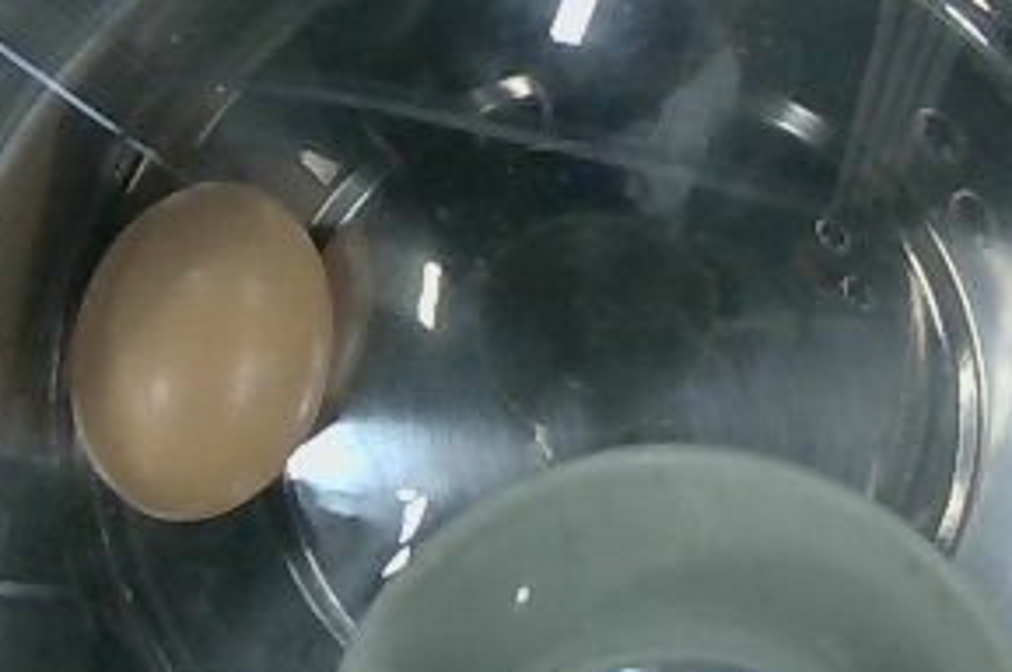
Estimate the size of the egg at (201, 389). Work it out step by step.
Real span ≈ 5.5 cm
Endpoints: (201, 187), (201, 516)
Apparent span = 516 − 187 = 329 px
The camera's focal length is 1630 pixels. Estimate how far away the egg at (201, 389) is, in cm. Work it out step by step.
Depth = focal length × real span / apparent span = 1630 × 5.5 / 329 = 27.2 cm
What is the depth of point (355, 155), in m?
0.275
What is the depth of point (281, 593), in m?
0.289
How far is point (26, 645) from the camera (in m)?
0.248
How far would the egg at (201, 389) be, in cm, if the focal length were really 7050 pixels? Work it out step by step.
Depth = focal length × real span / apparent span = 7050 × 5.5 / 329 = 117.9 cm
